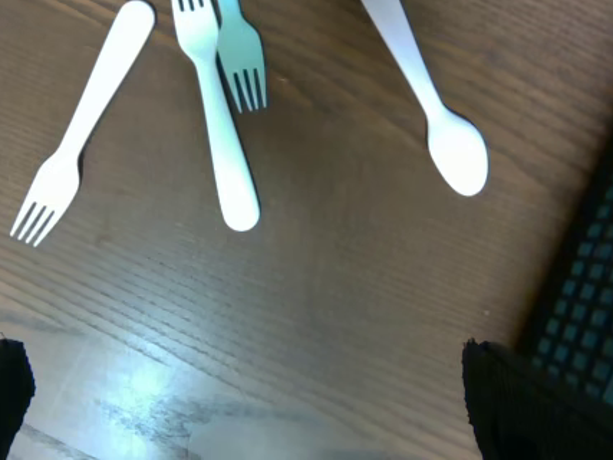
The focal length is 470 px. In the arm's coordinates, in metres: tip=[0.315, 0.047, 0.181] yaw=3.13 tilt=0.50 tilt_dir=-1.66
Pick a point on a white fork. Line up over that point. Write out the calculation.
White fork: pixel (52, 193)
Spot straight below the gripper: (227, 268)
Gap right in the picture ≈ -0.107 m
Gap up in the picture ≈ 0.045 m
Picture right, in the arm's axes = (cos(yaw), sin(yaw)) = (cos(3.13), sin(3.13)) = (-1.000, 0.012)
Picture up, in the arm's axes = (-sin(yaw), cos(yaw)) = (-0.012, -1.000)
Move = gap right × picture right + gap up × picture up = -0.107 × (-1.000, 0.012) + 0.045 × (-0.012, -1.000) = (0.106, -0.046) m
Goal = tip + move = (0.315, 0.047) + (0.106, -0.046) = (0.421, 0.001) m
Distance to move = √(0.106² + (-0.046)²) = 0.116 m
Lined up to begin with (within 0.02 m)? 0.116 ≥ 0.02, so no
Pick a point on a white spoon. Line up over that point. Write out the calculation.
White spoon: pixel (457, 145)
Spot straight below the gripper: (227, 268)
Gap right in the picture ≈ 0.141 m
Gap up in the picture ≈ 0.077 m
Picture right, in the arm's axes = (cos(yaw), sin(yaw)) = (cos(3.13), sin(3.13)) = (-1.000, 0.012)
Picture up, in the arm's axes = (-sin(yaw), cos(yaw)) = (-0.012, -1.000)
Move = gap right × picture right + gap up × picture up = 0.141 × (-1.000, 0.012) + 0.077 × (-0.012, -1.000) = (-0.142, -0.075) m
Goal = tip + move = (0.315, 0.047) + (-0.142, -0.075) = (0.173, -0.028) m
Distance to move = √((-0.142)² + (-0.075)²) = 0.161 m
Lined up to begin with (within 0.02 m)? 0.161 ≥ 0.02, so no
